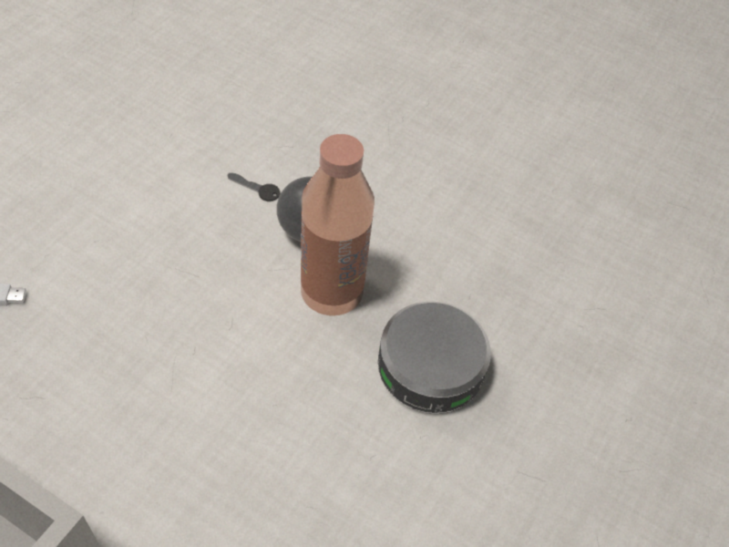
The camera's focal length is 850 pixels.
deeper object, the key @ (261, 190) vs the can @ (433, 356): The key
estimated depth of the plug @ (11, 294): 26.7 inches
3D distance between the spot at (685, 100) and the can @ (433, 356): 17.6 inches
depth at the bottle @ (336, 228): 23.8 inches
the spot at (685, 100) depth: 34.9 inches
